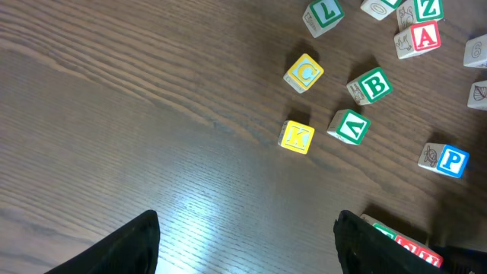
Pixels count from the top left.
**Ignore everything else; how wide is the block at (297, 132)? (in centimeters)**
3.4

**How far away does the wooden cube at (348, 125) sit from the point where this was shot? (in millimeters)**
269

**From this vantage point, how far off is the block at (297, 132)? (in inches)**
10.6

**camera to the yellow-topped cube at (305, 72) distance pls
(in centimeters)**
26.7

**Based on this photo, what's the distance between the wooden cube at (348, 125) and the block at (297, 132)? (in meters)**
0.057

